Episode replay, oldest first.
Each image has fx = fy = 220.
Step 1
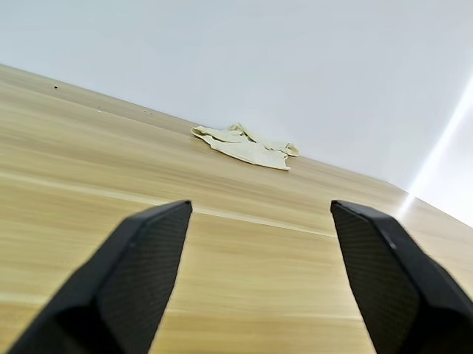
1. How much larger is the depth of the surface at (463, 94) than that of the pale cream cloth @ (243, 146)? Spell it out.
nineteen centimetres
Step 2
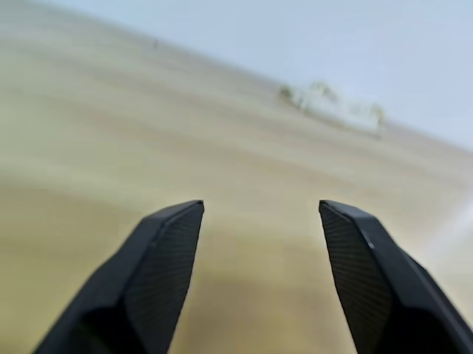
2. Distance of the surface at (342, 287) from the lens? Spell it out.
eight centimetres
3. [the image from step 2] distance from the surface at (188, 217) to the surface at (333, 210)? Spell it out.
five centimetres
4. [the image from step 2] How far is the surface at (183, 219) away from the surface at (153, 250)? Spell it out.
two centimetres
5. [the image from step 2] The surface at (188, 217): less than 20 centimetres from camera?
yes
